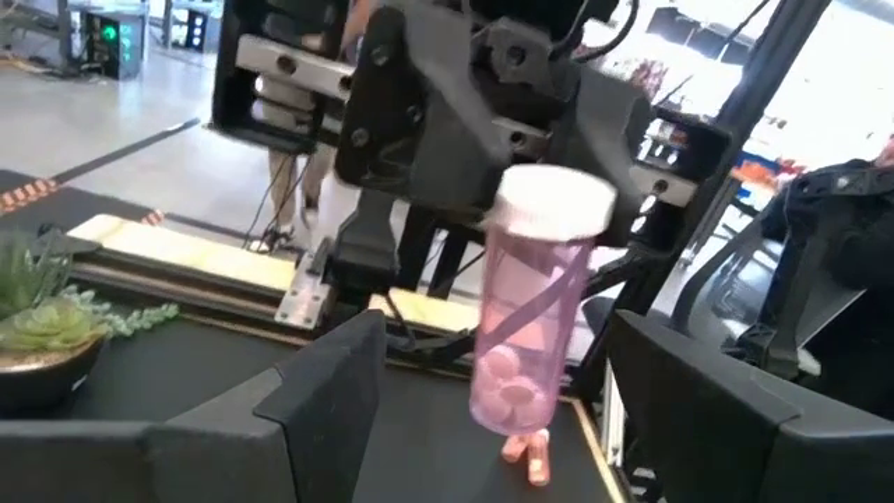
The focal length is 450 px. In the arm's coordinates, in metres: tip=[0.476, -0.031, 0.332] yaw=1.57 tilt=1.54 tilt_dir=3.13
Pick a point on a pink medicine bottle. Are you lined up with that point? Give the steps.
Pink medicine bottle: pixel (528, 336)
Where the gripper would land if it went straight down: (492, 334)
Offset right in the picture ~ 0.005 m
Offset up in the picture ~ -0.008 m
Picture right, in the arm's axes = (cos(yaw), sin(yaw)) = (cos(1.57), sin(1.57)) = (0.001, 1.000)
Picture up, in the arm's axes = (-sin(yaw), cos(yaw)) = (-1.000, 0.001)
Move = offset right * picture right + offset up * picture up = 0.005 * (0.001, 1.000) + (-0.008) * (-1.000, 0.001) = (0.008, 0.005) m
Goal = tip + move = (0.476, -0.031) + (0.008, 0.005) = (0.484, -0.026) m
Distance to move = sqrt(0.008**2 + 0.005**2) = 0.009 m
Lined up (within 0.02 m)? 0.009 < 0.02, so yes
